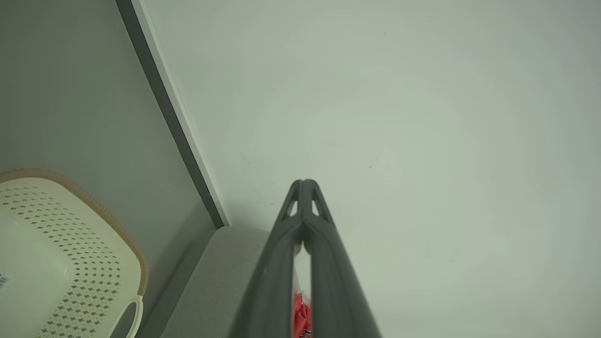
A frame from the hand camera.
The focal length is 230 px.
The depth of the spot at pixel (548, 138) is 53.9 centimetres.
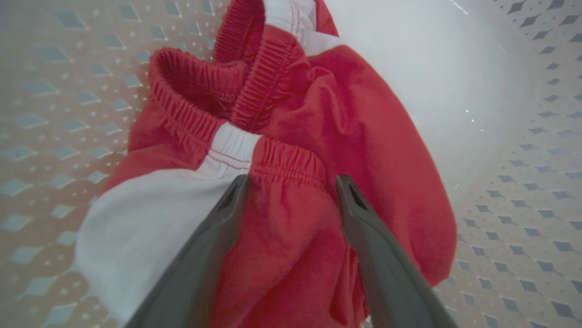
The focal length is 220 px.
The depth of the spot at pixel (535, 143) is 12.9 centimetres.
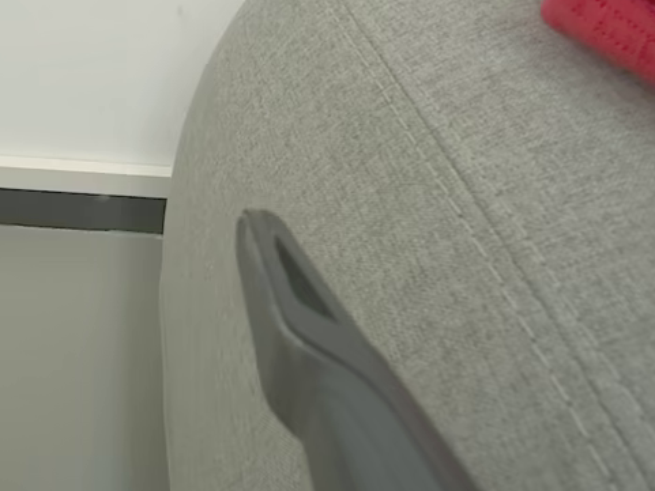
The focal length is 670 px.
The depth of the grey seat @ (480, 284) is 14.5 centimetres.
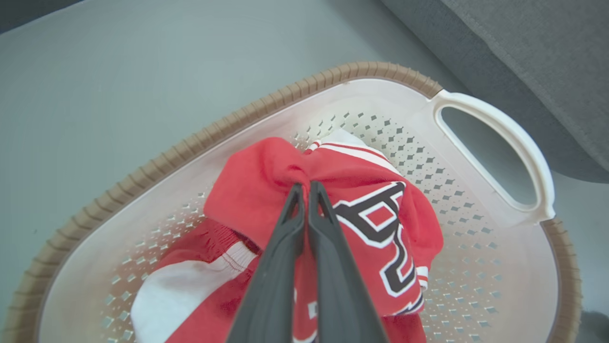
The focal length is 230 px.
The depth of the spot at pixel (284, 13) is 35.9 centimetres.
